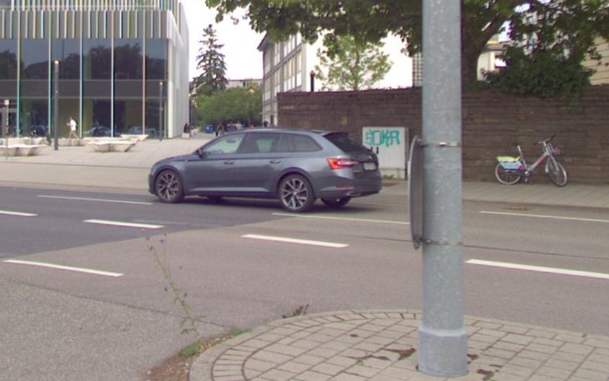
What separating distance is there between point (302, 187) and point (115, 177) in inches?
428

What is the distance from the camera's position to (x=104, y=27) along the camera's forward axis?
57066mm

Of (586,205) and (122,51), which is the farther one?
(122,51)

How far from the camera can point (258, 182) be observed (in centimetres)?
1384

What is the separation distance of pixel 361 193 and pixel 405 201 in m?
0.74

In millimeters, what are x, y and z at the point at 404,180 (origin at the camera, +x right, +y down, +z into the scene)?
(1573, -181, 12713)

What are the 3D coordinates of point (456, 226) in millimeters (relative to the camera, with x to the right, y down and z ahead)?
(2266, 493, 12196)

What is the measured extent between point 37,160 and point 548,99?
796 inches

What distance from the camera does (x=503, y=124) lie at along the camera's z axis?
64.8 feet

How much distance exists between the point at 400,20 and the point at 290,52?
4312 cm

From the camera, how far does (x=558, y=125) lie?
1925 centimetres

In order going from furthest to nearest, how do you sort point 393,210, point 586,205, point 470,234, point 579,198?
point 579,198 > point 586,205 > point 393,210 > point 470,234

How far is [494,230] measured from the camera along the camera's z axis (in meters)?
11.5

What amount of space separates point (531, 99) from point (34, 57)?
46.7 meters

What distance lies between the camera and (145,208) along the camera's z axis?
1422cm

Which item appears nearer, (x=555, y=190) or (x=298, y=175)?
(x=298, y=175)

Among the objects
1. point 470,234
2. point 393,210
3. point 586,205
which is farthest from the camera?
point 586,205

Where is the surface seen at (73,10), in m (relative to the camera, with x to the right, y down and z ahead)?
(-21.54, -16.21, 67.24)

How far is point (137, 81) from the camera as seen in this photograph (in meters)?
58.0

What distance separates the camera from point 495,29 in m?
22.5

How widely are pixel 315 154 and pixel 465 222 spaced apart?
2.65m

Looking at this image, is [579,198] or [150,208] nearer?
[150,208]

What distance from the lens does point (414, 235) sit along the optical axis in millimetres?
10795
